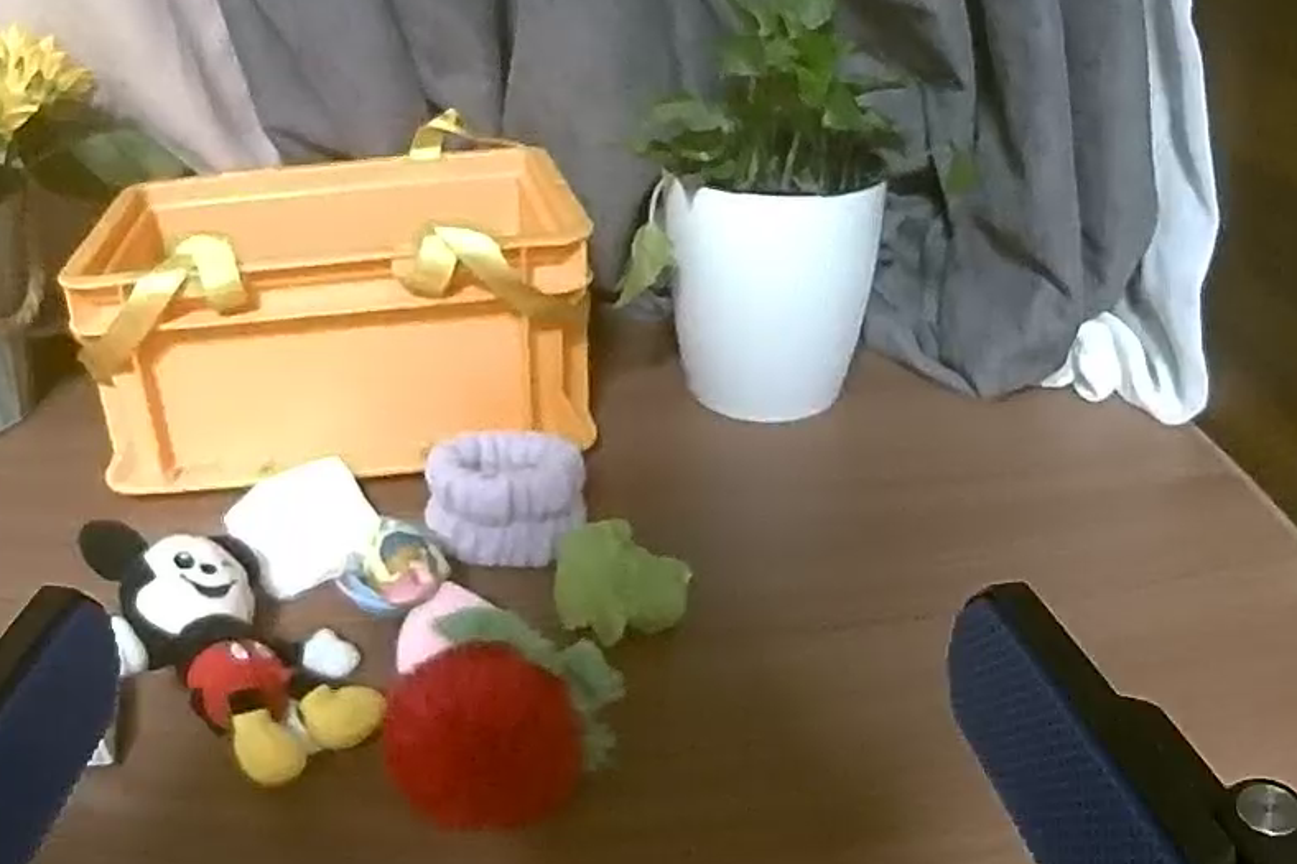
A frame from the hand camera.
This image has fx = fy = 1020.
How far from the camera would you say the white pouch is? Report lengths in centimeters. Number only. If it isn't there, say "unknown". 52.1
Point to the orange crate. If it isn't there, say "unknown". <336, 331>
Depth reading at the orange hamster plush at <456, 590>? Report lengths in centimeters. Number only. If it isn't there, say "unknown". unknown
